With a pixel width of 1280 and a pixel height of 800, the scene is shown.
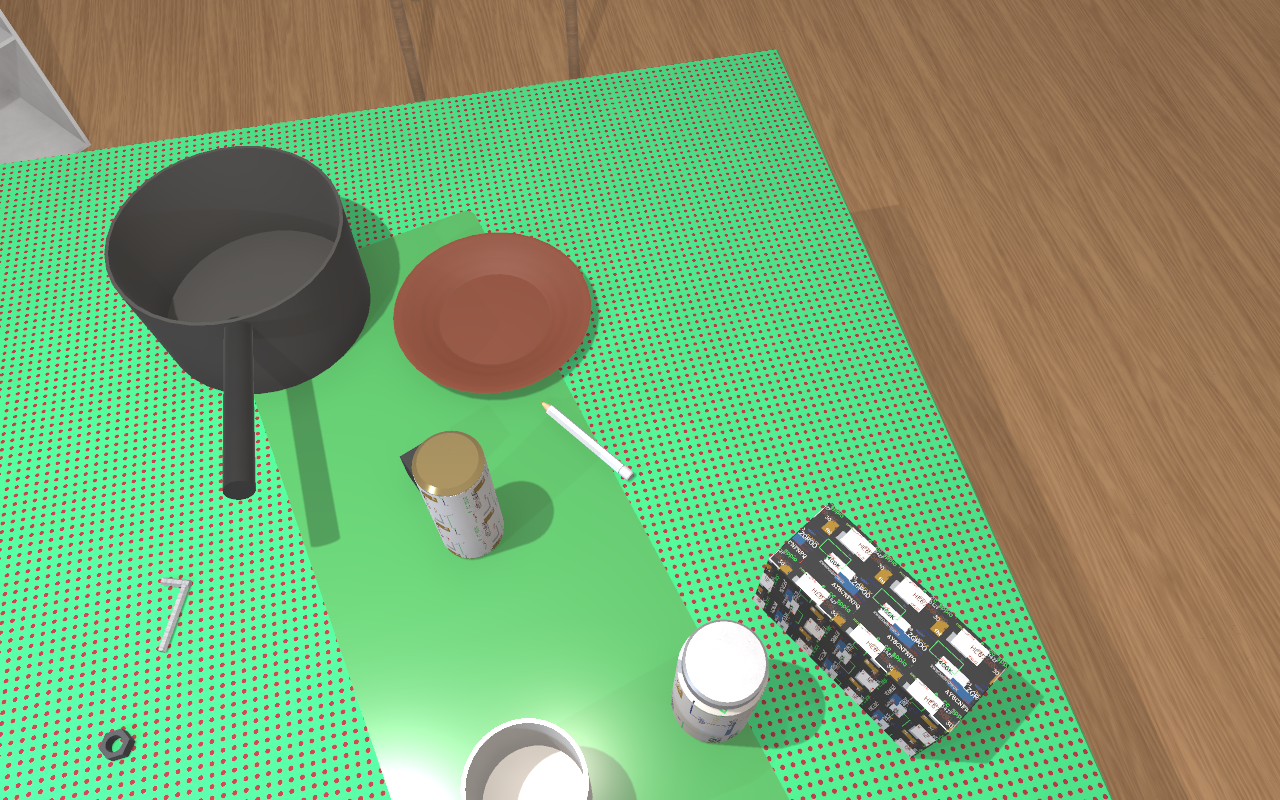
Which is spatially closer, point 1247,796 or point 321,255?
point 321,255

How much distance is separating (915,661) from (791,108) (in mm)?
652

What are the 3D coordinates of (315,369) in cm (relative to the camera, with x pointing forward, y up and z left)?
(86.1, 2.8, 29.9)

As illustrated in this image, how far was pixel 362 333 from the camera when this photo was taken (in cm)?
89.4

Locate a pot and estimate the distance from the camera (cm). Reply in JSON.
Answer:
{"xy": [239, 264], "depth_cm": 92.8}

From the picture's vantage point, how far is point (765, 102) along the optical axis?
3.472 ft

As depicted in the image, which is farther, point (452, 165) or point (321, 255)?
point (452, 165)

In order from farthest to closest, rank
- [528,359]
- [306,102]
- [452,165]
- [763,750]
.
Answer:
[306,102] → [452,165] → [528,359] → [763,750]

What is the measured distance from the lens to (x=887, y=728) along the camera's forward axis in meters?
0.707

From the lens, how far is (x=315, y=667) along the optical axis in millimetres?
735

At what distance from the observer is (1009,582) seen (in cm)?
77.8

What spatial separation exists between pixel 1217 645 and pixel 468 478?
152.6cm

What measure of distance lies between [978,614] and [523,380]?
0.436 m

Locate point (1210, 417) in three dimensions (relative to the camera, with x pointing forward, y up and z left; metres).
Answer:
(1.859, -0.035, -1.134)

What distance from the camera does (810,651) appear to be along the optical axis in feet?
2.411

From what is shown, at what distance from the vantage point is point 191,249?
0.912m

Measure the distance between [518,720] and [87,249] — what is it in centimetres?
67.4

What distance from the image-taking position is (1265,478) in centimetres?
179.3

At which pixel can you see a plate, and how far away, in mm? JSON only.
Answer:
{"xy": [492, 312], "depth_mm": 903}
